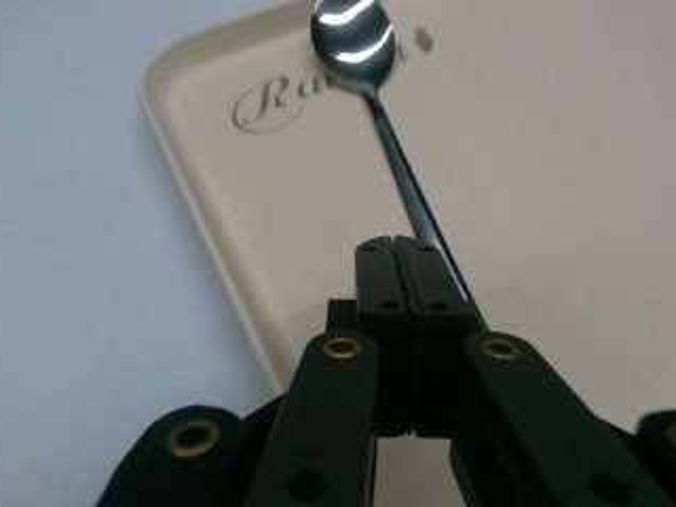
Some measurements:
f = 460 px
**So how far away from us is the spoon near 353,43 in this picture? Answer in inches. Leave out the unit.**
7.5

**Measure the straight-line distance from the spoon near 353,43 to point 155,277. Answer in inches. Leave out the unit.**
4.8

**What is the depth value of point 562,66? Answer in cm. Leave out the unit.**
19.5

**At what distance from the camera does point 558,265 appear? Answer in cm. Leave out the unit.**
14.1

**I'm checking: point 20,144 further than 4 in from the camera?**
Yes.

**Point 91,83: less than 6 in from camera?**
No.

